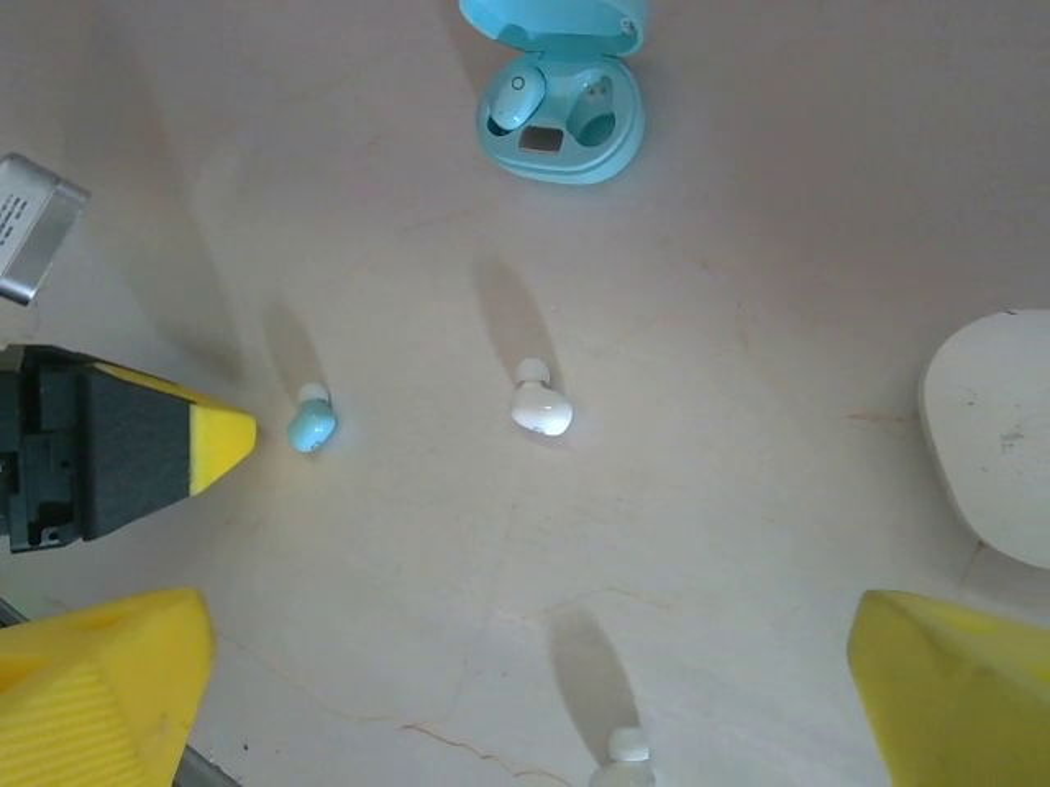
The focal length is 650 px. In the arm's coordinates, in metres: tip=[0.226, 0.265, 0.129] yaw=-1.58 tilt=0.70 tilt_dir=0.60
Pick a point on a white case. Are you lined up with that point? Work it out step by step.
White case: pixel (993, 433)
Going straight down, the gripper lands at: (693, 536)
Gap right in the image ≈ 0.074 m
Gap up in the image ≈ 0.031 m
Image right, in the arm's axes = (cos(yaw), sin(yaw)) = (cos(-1.58), sin(-1.58)) = (-0.009, -1.000)
Image up, in the arm's axes = (-sin(yaw), cos(yaw)) = (1.000, -0.009)
Move = gap right * image right + gap up * image up = 0.074 * (-0.009, -1.000) + 0.031 * (1.000, -0.009) = (0.030, -0.074) m
Goal = tip + move = (0.226, 0.265) + (0.030, -0.074) = (0.256, 0.191) m
Length of the move = sqrt(0.030^2 + (-0.074)^2) = 0.080 m
Lined up (within 0.02 m)? 0.080 >= 0.02, so no
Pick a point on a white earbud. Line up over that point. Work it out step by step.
White earbud: pixel (540, 410)
Going straight down, the gripper lands at: (693, 536)
Gap right in the image ≈ -0.045 m
Gap up in the image ≈ 0.040 m
Image right, in the arm's axes = (cos(yaw), sin(yaw)) = (cos(-1.58), sin(-1.58)) = (-0.009, -1.000)
Image up, in the arm's axes = (-sin(yaw), cos(yaw)) = (1.000, -0.009)
Move = gap right * image right + gap up * image up = -0.045 * (-0.009, -1.000) + 0.040 * (1.000, -0.009) = (0.040, 0.045) m
Goal = tip + move = (0.226, 0.265) + (0.040, 0.045) = (0.266, 0.310) m
Length of the move = sqrt(0.040^2 + 0.045^2) = 0.060 m
Lined up already (within 0.02 m)? 0.060 >= 0.02, so no
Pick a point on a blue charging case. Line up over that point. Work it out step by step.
Blue charging case: pixel (558, 122)
Going straight down, the gripper lands at: (693, 536)
Gap right in the image ≈ -0.036 m
Gap up in the image ≈ 0.132 m
Image right, in the arm's axes = (cos(yaw), sin(yaw)) = (cos(-1.58), sin(-1.58)) = (-0.009, -1.000)
Image up, in the arm's axes = (-sin(yaw), cos(yaw)) = (1.000, -0.009)
Move = gap right * image right + gap up * image up = -0.036 * (-0.009, -1.000) + 0.132 * (1.000, -0.009) = (0.132, 0.035) m
Goal = tip + move = (0.226, 0.265) + (0.132, 0.035) = (0.358, 0.300) m
Length of the move = sqrt(0.132^2 + 0.035^2) = 0.137 m
Lined up already (within 0.02 m)? 0.137 >= 0.02, so no
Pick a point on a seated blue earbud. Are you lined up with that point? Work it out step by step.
Seated blue earbud: pixel (515, 100)
Going straight down, the gripper lands at: (693, 536)
Gap right in the image ≈ -0.048 m
Gap up in the image ≈ 0.139 m
Image right, in the arm's axes = (cos(yaw), sin(yaw)) = (cos(-1.58), sin(-1.58)) = (-0.009, -1.000)
Image up, in the arm's axes = (-sin(yaw), cos(yaw)) = (1.000, -0.009)
Move = gap right * image right + gap up * image up = -0.048 * (-0.009, -1.000) + 0.139 * (1.000, -0.009) = (0.139, 0.047) m
Goal = tip + move = (0.226, 0.265) + (0.139, 0.047) = (0.365, 0.312) m
Length of the move = sqrt(0.139^2 + 0.047^2) = 0.147 m
Lined up (within 0.02 m)? 0.147 >= 0.02, so no
